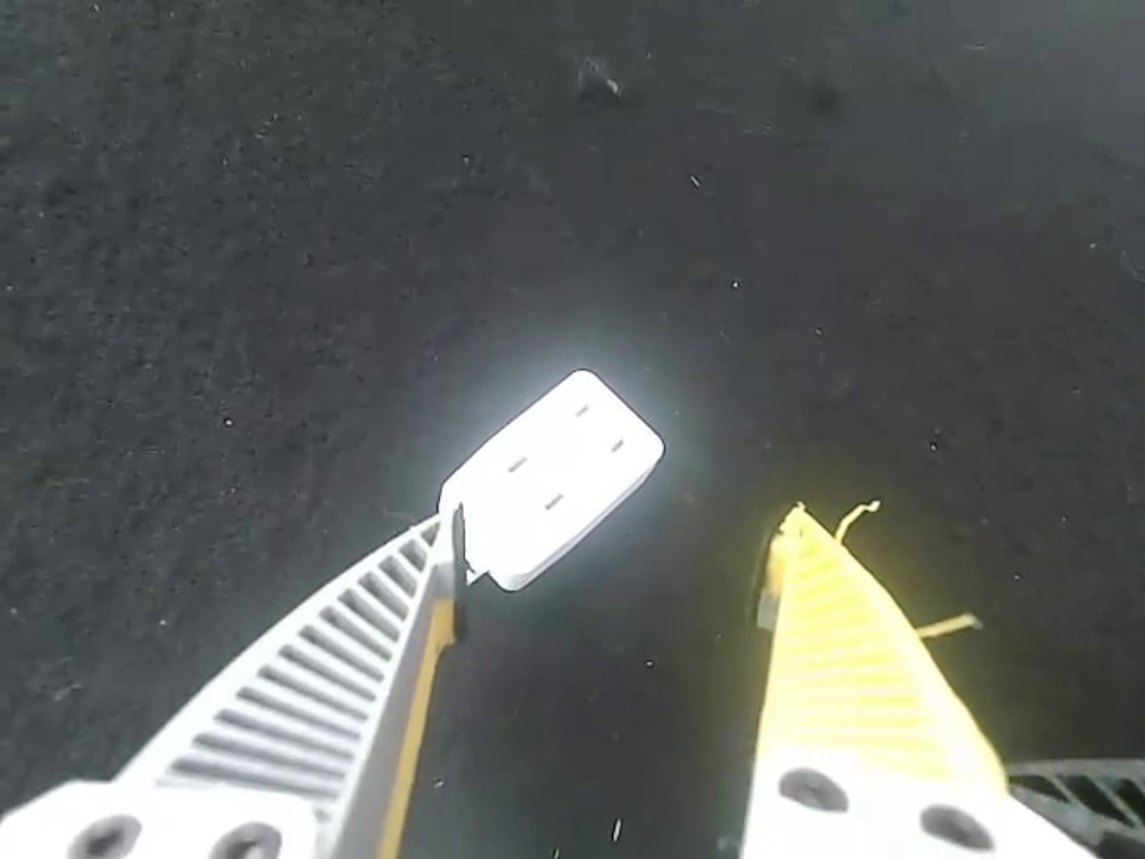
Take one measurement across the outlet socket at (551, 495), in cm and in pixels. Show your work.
Actual span ~ 3.1 cm
Edge pixels: (495, 433), (586, 534)
Span in the image = sqrt((586 - 495)**2 + (534 - 433)**2) = 136 px
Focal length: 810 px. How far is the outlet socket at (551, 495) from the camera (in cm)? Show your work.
Depth = focal length * actual span / span in the image = 810 * 3.1 / 136 = 18.5 cm
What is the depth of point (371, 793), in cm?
8.2
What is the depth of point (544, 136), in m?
0.266
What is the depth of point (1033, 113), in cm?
31.6
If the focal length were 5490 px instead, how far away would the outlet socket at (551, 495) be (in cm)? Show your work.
Depth = focal length * actual span / span in the image = 5490 * 3.1 / 136 = 125.1 cm
